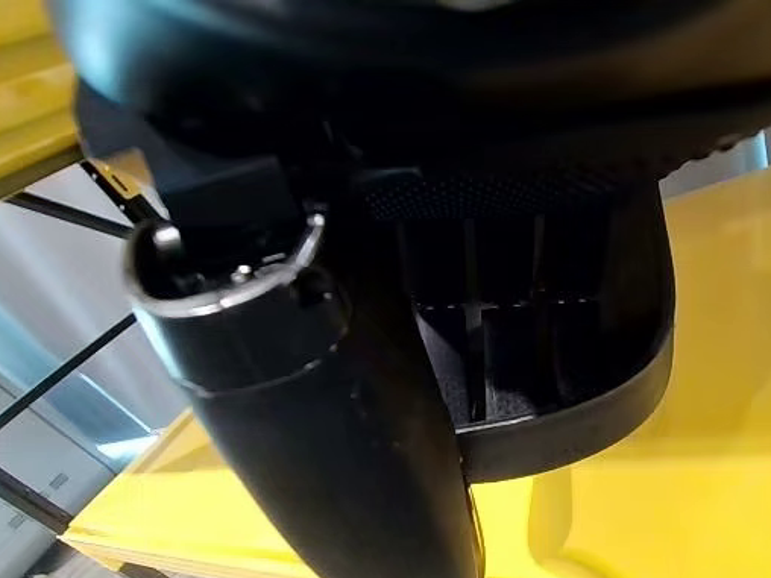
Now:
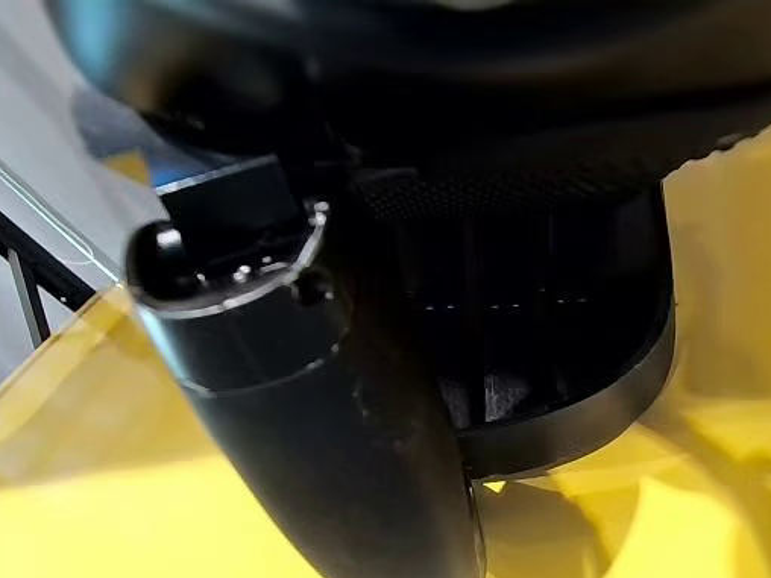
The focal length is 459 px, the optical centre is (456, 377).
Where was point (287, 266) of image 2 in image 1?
on the gripper
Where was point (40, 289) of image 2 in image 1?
hidden
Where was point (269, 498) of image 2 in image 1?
on the gripper
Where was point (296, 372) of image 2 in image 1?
on the gripper
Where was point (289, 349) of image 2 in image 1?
on the gripper
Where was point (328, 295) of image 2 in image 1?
on the gripper
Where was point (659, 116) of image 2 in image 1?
on the gripper
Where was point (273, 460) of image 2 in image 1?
on the gripper
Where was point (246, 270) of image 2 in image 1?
on the gripper
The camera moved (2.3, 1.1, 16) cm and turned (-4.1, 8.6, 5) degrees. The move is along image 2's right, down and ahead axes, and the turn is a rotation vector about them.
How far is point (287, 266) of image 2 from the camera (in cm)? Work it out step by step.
In image 1: it moves with the camera, so can't triangulate
Depth by eye ~ 5.0 cm
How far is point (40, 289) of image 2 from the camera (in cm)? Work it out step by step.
In image 1: hidden, so can't triangulate
Depth by eye ~ 70.5 cm
